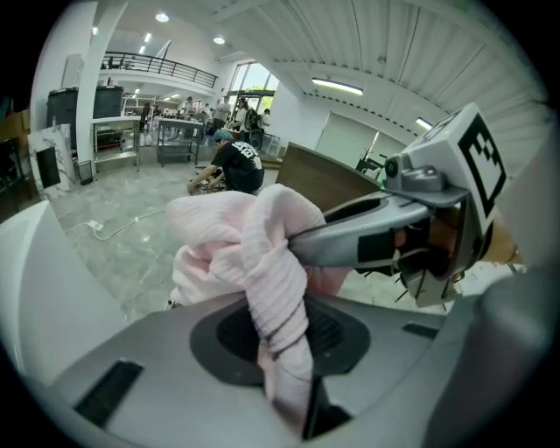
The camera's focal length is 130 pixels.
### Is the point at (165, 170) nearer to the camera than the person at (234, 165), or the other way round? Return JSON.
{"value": "person at (234, 165)"}

